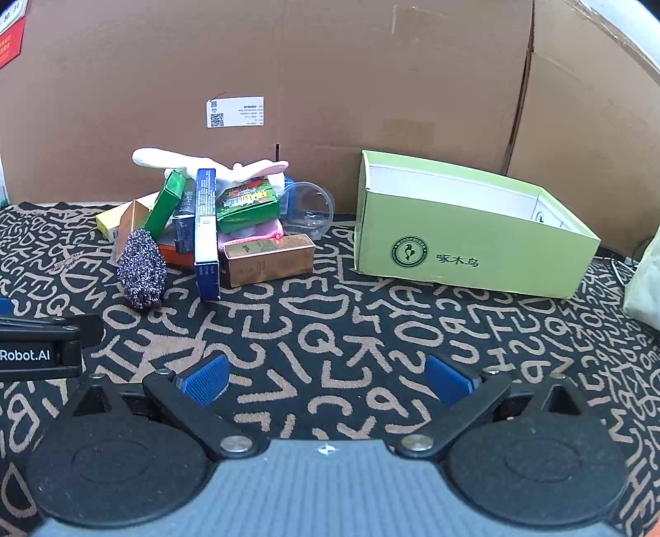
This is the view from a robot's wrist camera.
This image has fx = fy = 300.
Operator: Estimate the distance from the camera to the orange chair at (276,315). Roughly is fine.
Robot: No orange chair in view, so I can't say.
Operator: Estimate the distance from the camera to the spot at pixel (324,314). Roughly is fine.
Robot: Around 25 cm
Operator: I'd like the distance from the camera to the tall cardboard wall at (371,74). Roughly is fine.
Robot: Around 33 cm
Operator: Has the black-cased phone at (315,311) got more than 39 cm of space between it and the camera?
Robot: There isn't a black-cased phone in this view.
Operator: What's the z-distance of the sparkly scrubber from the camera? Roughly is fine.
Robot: Around 22 cm
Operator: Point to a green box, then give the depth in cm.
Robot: (166,203), 26 cm
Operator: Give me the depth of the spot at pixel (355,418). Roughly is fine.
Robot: Around 18 cm
